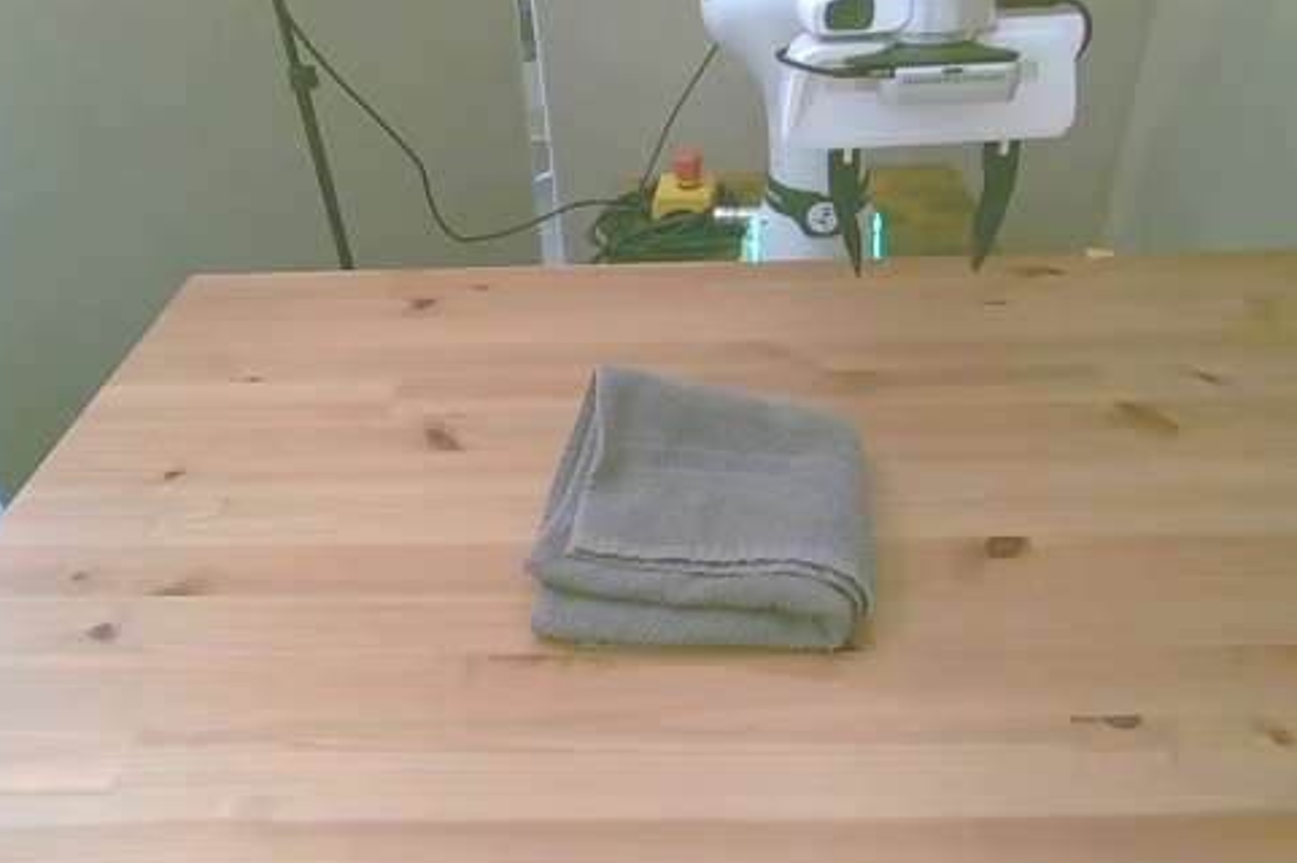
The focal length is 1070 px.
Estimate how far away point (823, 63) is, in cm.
69.5
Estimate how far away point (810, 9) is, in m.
0.676
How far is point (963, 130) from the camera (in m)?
0.718
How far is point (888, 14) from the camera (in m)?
0.666
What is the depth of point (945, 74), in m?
0.704
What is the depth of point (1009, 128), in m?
0.717
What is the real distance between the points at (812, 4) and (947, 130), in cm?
12.6
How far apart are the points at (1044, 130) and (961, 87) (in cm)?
6.6
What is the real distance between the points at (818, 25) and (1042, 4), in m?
0.150
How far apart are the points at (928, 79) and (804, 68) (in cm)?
8.4
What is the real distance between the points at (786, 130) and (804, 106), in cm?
2.0
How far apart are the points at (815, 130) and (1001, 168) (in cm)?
13.4
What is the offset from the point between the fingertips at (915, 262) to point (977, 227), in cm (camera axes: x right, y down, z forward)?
3.9, -2.3, -2.1
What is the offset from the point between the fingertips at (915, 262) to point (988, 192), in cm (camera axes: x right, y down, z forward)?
4.2, -4.6, -3.7
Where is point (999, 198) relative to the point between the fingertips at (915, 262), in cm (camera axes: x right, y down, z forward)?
5.0, -4.3, -3.5
